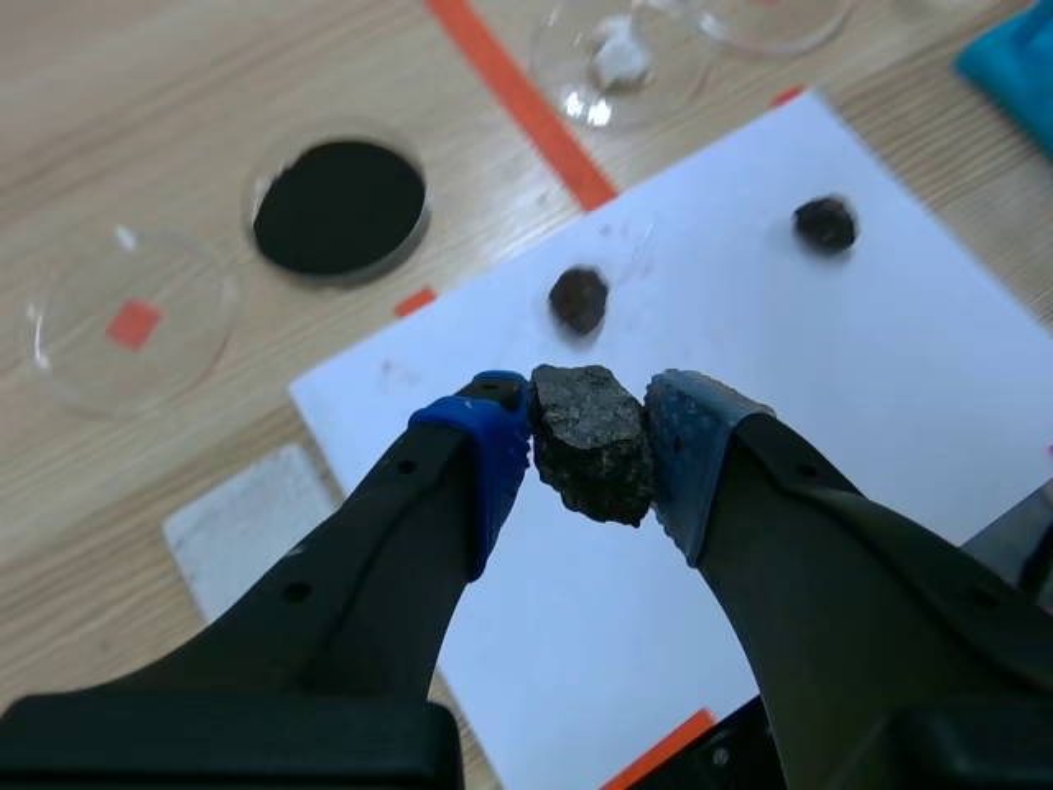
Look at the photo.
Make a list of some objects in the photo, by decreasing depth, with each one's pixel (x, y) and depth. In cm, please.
1. clear petri dish: [563, 45]; 33.7 cm
2. white rock: [619, 60]; 31.8 cm
3. blue cloth: [1012, 63]; 31.2 cm
4. petri dish with black powder: [331, 203]; 30.6 cm
5. clear petri dish: [135, 321]; 29.2 cm
6. white paper sheet: [222, 542]; 24.7 cm
7. white paper sheet: [581, 644]; 24.6 cm

